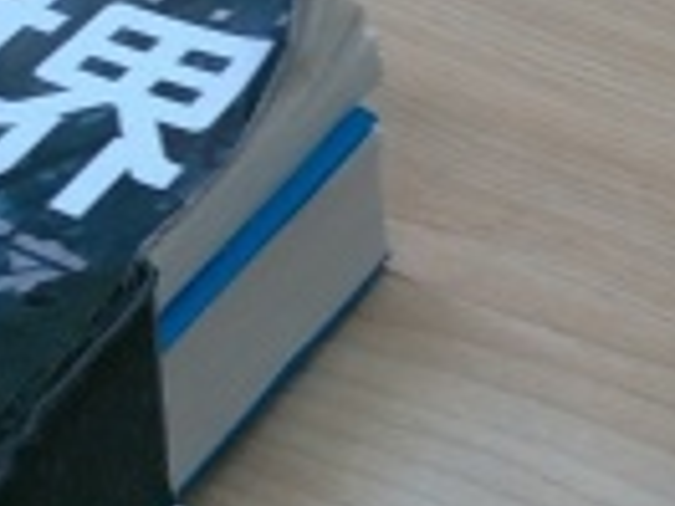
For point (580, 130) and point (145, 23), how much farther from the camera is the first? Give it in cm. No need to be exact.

around 4 cm

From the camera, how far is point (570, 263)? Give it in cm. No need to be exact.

around 21 cm

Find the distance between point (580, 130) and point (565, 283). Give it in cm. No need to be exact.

around 4 cm

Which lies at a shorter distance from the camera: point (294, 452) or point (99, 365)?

point (99, 365)

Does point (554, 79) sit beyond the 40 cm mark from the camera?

no

